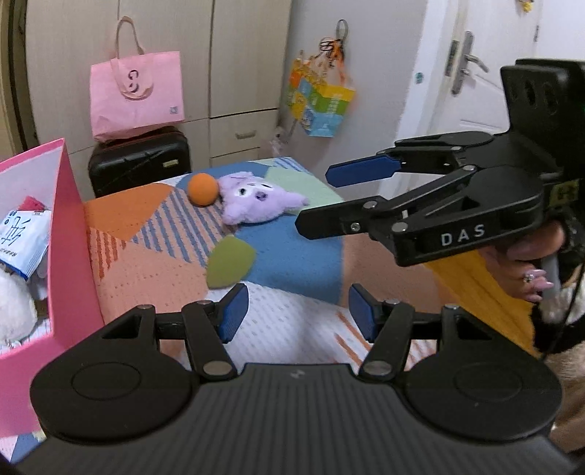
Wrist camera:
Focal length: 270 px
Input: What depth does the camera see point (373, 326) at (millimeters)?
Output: ~104 mm.
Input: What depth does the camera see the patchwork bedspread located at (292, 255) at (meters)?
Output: ~0.294 m.
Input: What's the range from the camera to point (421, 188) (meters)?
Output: ~0.126 m.
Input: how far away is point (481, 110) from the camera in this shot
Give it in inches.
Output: ~31.4 in.
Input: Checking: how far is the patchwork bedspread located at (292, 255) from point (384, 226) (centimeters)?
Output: ~18.0 cm.
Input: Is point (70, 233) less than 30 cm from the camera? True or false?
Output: True.
